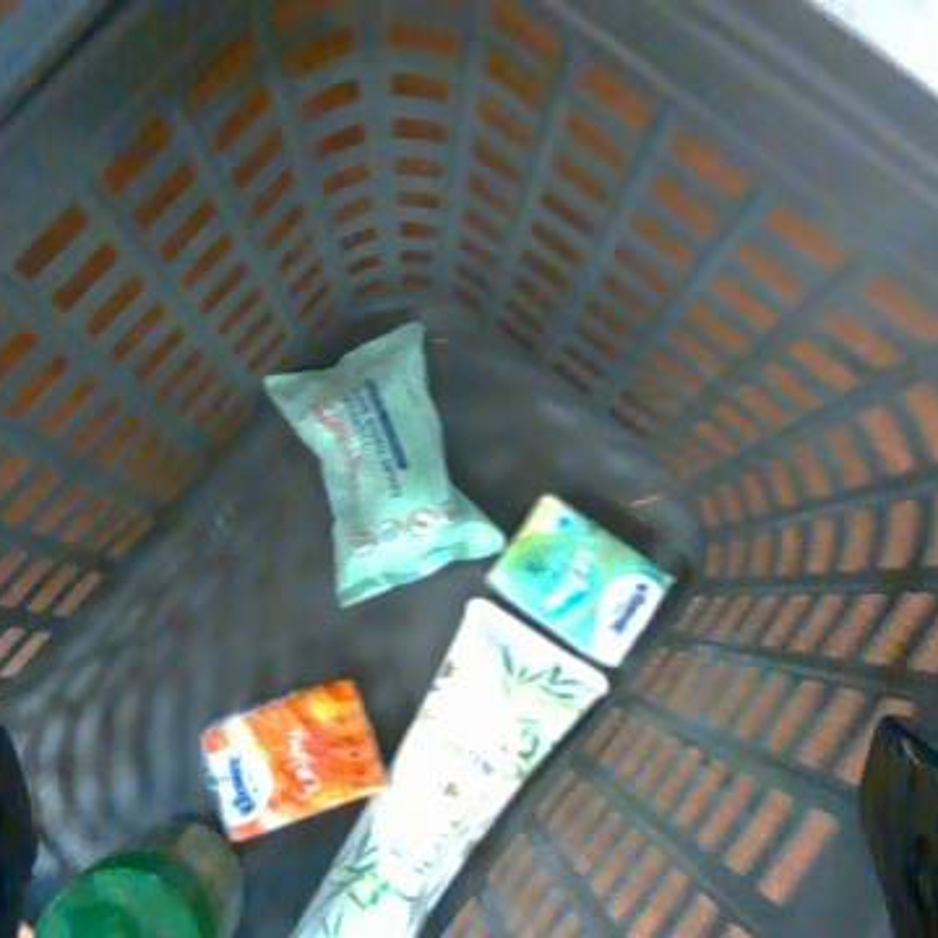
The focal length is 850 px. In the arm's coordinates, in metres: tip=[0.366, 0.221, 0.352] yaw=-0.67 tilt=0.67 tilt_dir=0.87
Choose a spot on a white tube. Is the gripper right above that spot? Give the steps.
White tube: at (514, 689)
Going straight down, the gripper lands at: (431, 678)
Offset right in the image ≈ 0.039 m
Offset up in the image ≈ -0.004 m
Image right, in the arm's axes = (cos(yaw), sin(yaw)) = (cos(-0.67), sin(-0.67)) = (0.784, -0.621)
Image up, in the arm's axes = (-sin(yaw), cos(yaw)) = (0.621, 0.784)
Move = offset right × image right + offset up × image up = 0.039 × (0.784, -0.621) + (-0.004) × (0.621, 0.784) = (0.028, -0.027) m
Goal = tip + move = (0.366, 0.221) + (0.028, -0.027) = (0.394, 0.194) m
Distance to move = √(0.028² + (-0.027)²) = 0.039 m
Lined up (within 0.02 m)? 0.039 ≥ 0.02, so no
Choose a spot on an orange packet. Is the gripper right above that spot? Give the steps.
Orange packet: at (295, 764)
Going straight down, the gripper lands at: (431, 678)
Offset right in the image ≈ -0.061 m
Offset up in the image ≈ -0.038 m
Image right, in the arm's axes = (cos(yaw), sin(yaw)) = (cos(-0.67), sin(-0.67)) = (0.784, -0.621)
Image up, in the arm's axes = (-sin(yaw), cos(yaw)) = (0.621, 0.784)
Move = offset right × image right + offset up × image up = -0.061 × (0.784, -0.621) + (-0.038) × (0.621, 0.784) = (-0.071, 0.008) m
Goal = tip + move = (0.366, 0.221) + (-0.071, 0.008) = (0.295, 0.229) m
Distance to move = √((-0.071)² + 0.008²) = 0.071 m
Lined up (within 0.02 m)? 0.071 ≥ 0.02, so no
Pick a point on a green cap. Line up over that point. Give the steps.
Green cap: at (115, 897)
Going straight down, the gripper lands at: (431, 678)
Offset right in the image ≈ -0.119 m
Offset up in the image ≈ -0.080 m
Image right, in the arm's axes = (cos(yaw), sin(yaw)) = (cos(-0.67), sin(-0.67)) = (0.784, -0.621)
Image up, in the arm's axes = (-sin(yaw), cos(yaw)) = (0.621, 0.784)
Move = offset right × image right + offset up × image up = -0.119 × (0.784, -0.621) + (-0.080) × (0.621, 0.784) = (-0.143, 0.011) m
Goal = tip + move = (0.366, 0.221) + (-0.143, 0.011) = (0.223, 0.232) m
Distance to move = √((-0.143)² + 0.011²) = 0.143 m
Lined up already (within 0.02 m)? 0.143 ≥ 0.02, so no
